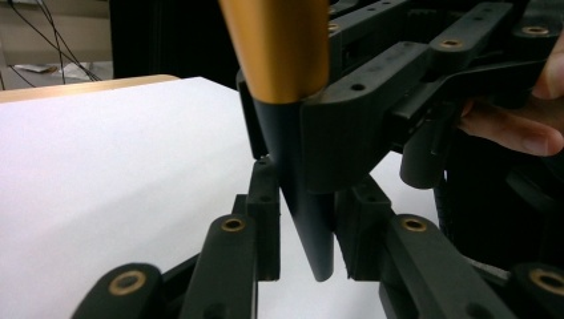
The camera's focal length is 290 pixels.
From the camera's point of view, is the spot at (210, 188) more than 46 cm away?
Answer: No.
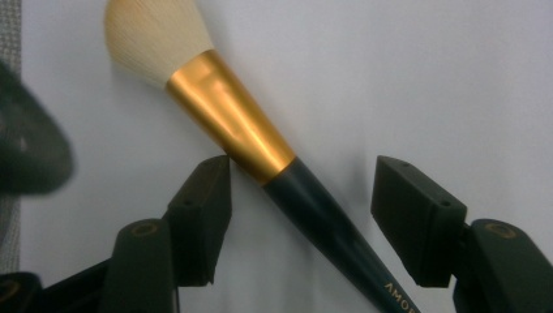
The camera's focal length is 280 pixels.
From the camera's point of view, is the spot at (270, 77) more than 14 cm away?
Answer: No.
